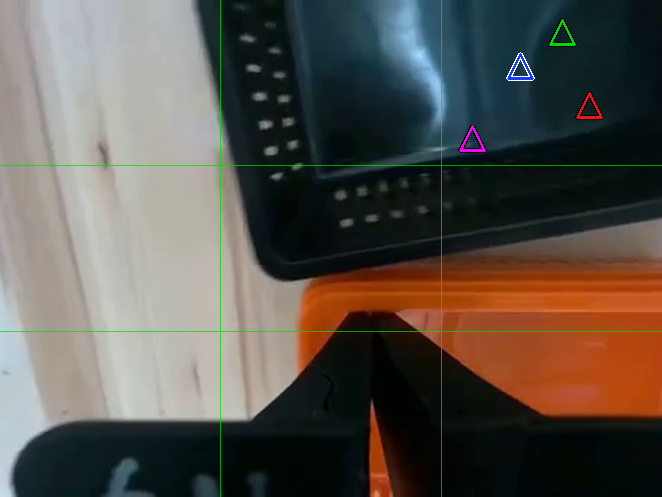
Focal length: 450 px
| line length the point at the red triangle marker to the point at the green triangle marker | 33 mm |
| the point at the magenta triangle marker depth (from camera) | 199 mm |
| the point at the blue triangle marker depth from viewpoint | 190 mm |
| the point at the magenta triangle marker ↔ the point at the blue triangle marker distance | 35 mm |
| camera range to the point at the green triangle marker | 188 mm |
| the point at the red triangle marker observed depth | 194 mm |
